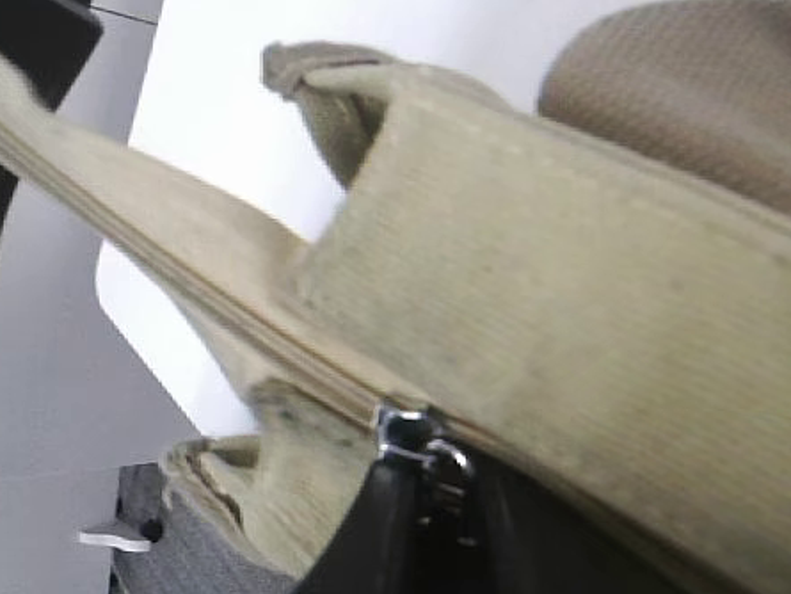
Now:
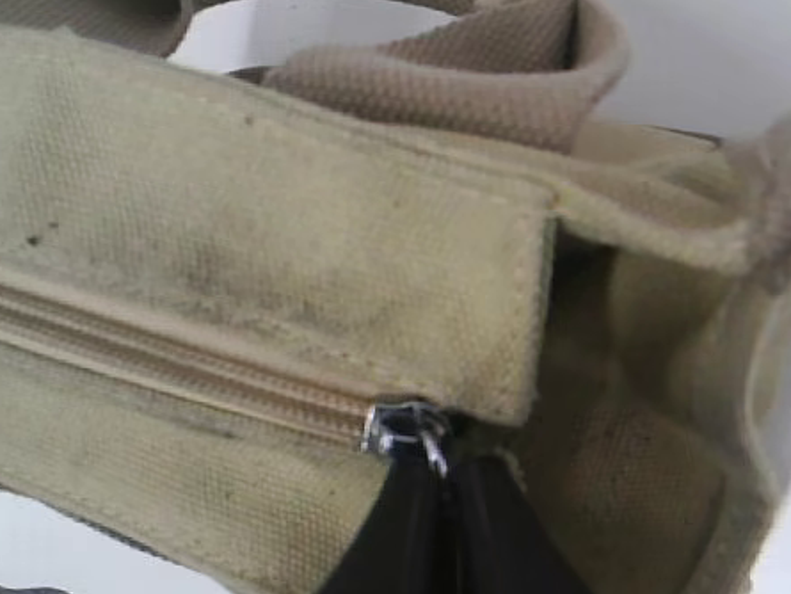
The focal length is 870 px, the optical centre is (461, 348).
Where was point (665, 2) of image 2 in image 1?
out of view
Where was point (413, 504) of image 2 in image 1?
on the gripper
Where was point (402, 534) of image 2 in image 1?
on the gripper
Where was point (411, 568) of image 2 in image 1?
on the gripper
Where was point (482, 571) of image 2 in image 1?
on the gripper
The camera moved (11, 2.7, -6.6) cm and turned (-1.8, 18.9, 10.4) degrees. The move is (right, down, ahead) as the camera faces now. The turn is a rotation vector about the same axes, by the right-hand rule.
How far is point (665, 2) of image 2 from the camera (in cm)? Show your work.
Match in image 1: out of view, so can't triangulate
Estimated depth ≈ 26.9 cm
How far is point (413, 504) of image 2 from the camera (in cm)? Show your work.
Match in image 1: it moves with the camera, so can't triangulate
Estimated depth ≈ 10.3 cm
